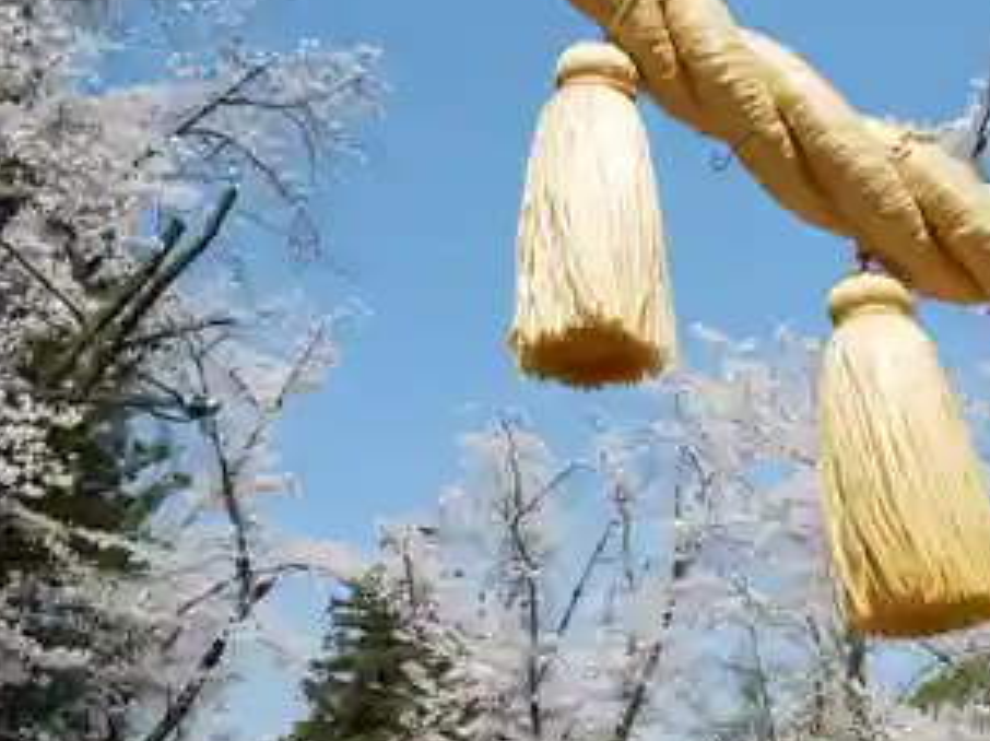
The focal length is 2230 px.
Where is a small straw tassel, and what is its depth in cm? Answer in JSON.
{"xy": [899, 477], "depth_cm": 314.9}
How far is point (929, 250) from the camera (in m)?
3.387
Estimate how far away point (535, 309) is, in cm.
312.0
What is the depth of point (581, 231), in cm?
313.5
